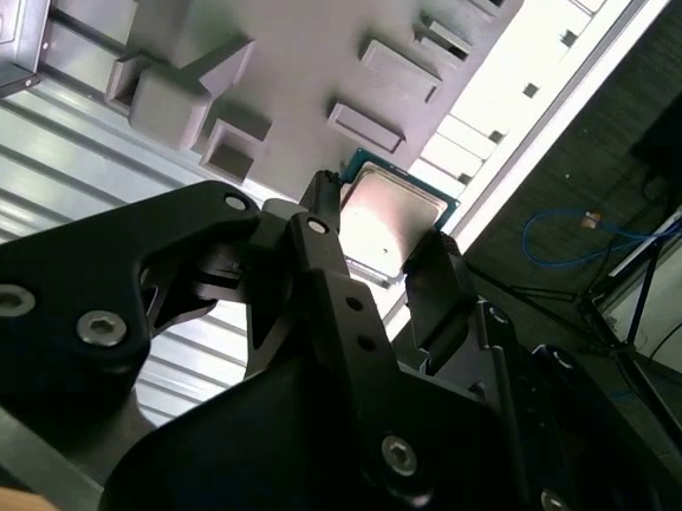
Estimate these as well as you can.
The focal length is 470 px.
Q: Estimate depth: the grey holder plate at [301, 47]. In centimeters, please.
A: 31.7 centimeters
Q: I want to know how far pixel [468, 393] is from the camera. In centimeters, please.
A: 9.0 centimeters
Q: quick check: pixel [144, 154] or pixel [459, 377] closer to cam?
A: pixel [459, 377]
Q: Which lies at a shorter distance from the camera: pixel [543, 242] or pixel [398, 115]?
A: pixel [398, 115]
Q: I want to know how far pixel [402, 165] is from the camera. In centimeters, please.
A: 36.2 centimeters
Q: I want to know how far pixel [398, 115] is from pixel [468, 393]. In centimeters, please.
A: 28.1 centimeters
